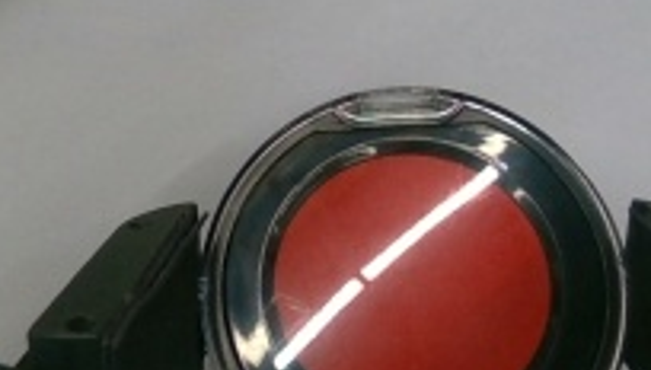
the surface at (601, 84) vs the small round case @ (416, 301) closest	the small round case @ (416, 301)
measured depth of the surface at (129, 253)	3.3 in
the surface at (282, 358) depth from viewpoint	3.2 in
the surface at (100, 39) distance to camera	6.1 in
